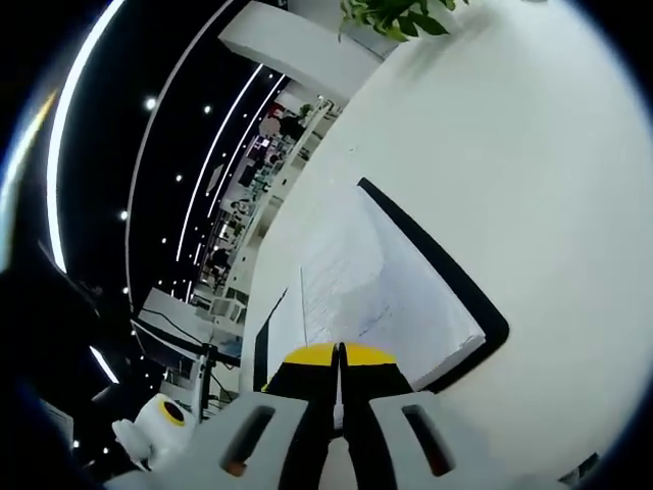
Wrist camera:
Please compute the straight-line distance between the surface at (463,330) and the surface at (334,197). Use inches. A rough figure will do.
Best guess: 15 in.
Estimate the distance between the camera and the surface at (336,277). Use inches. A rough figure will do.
It's 11 in away.
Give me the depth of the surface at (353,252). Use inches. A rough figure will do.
Roughly 10 in from the viewpoint.
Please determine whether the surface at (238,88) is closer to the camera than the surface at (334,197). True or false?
false
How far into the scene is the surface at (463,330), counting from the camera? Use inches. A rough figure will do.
4 in or so.
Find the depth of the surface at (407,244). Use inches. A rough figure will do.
Roughly 7 in from the viewpoint.
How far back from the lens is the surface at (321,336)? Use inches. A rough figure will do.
10 in, roughly.
